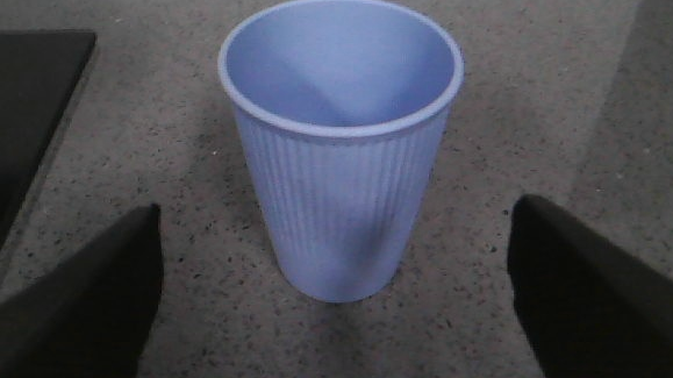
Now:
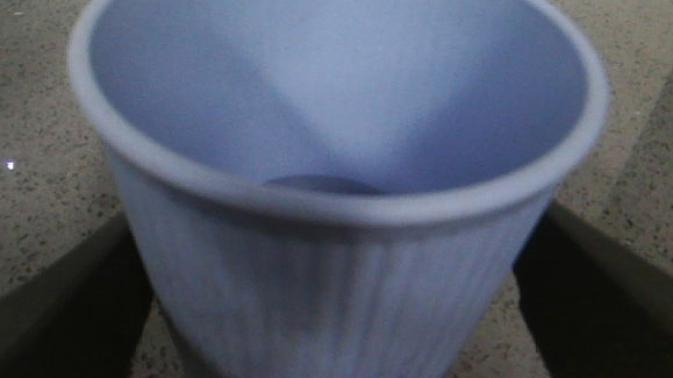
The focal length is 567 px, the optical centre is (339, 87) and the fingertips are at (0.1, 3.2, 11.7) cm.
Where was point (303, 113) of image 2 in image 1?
[325, 92]
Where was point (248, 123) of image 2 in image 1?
[299, 99]
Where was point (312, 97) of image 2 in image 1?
[328, 84]
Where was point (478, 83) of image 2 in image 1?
[408, 70]
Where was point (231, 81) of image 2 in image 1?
[289, 79]
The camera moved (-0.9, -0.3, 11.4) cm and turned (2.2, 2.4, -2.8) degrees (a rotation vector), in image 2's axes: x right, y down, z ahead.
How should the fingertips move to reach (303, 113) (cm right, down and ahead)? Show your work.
Match in image 1: (325, 92)
Lens distortion: small
Corrected for the turn = (325, 92) rotated by (-2.2, -2.4, 2.8) degrees = (300, 113)
Parallax in x = 300 - 303 = -3 px, too small to triangulate
Depth by eye ~ 13.3 cm
Right of the camera = (x - centre x) * depth / focal length = (303 - 339) * 13.3 / 567 = -0.8 cm
Down from the camera = (y - centre y) * depth / focal length = (113 - 87) * 13.3 / 567 = 0.6 cm
From the fingertips = (right, down, depth) - fingertips = (-0.8, 0.6, 13.3) - (0.1, 3.2, 11.7) = (-0.9, -2.6, 1.6) cm
Is that point where the fingertips would close? no
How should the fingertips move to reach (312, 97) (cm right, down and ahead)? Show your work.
Match in image 1: (328, 84)
Lens distortion: too large to triangulate
Depth by eye ~ 13.1 cm
Right of the camera = (x - centre x) * depth / focal length = (312 - 339) * 13.1 / 567 = -0.6 cm
Down from the camera = (y - centre y) * depth / focal length = (97 - 87) * 13.1 / 567 = 0.2 cm
From the fingertips = (right, down, depth) - fingertips = (-0.6, 0.2, 13.1) - (0.1, 3.2, 11.7) = (-0.7, -3.0, 1.4) cm
Is that point where the fingertips would close? no
